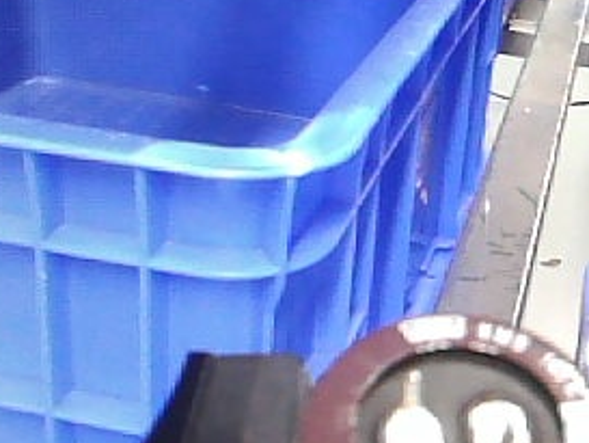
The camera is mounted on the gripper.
which is nearer, the point at [48, 284] or the point at [255, 16]
The point at [48, 284]
hey which is further back, the point at [285, 323] or the point at [536, 128]
The point at [536, 128]
I want to know how far the point at [510, 351] is from the camera. Use mm.
101 millimetres
Can you measure the point at [285, 323] to the point at [536, 128]? Use mm.
422 millimetres
If I'm looking through this camera, how far away is the point at [158, 186]? Use mm.
251 millimetres
Is the separation between the point at [229, 37] and the camera under 1500 millimetres?
Yep
